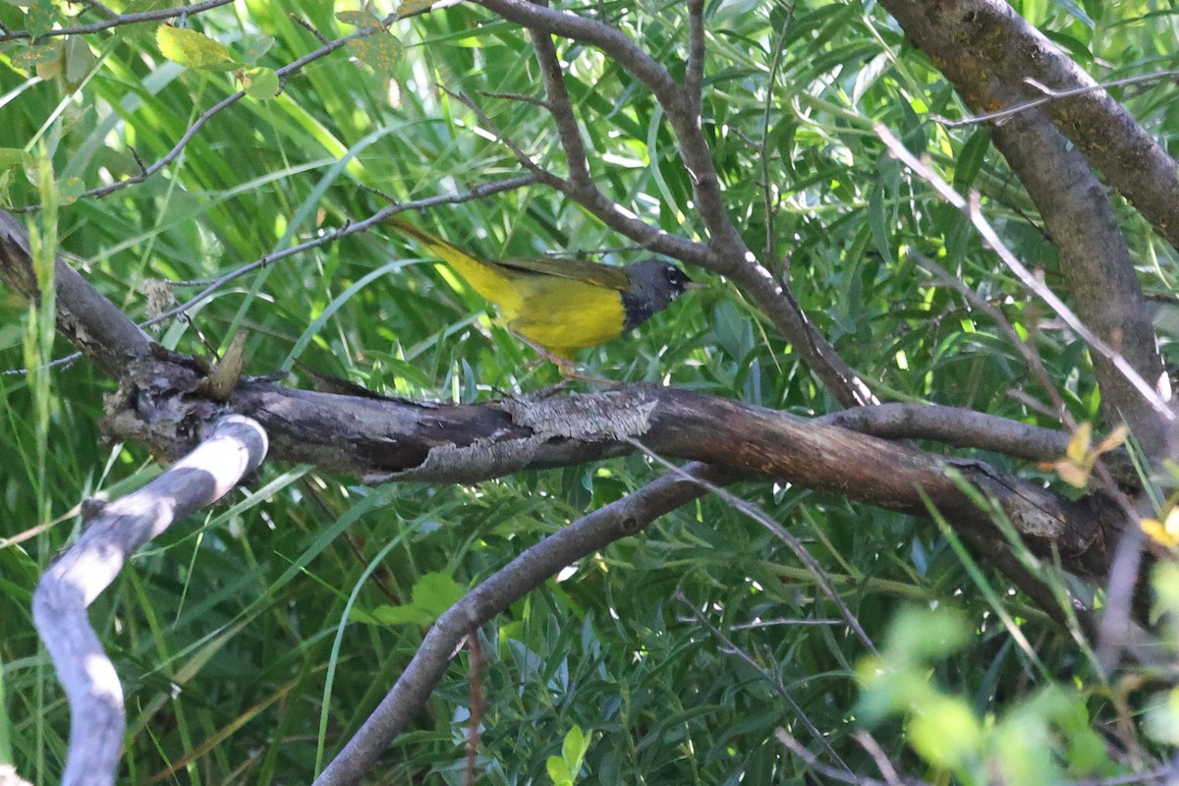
From the viewpoint of this photo, the spot at pixel (423, 461) is 462 mm away.
From the viewpoint of this photo, the yellow bird is 725 mm away.
From the viewpoint of this photo, the spot at pixel (532, 280) is 681 mm away.
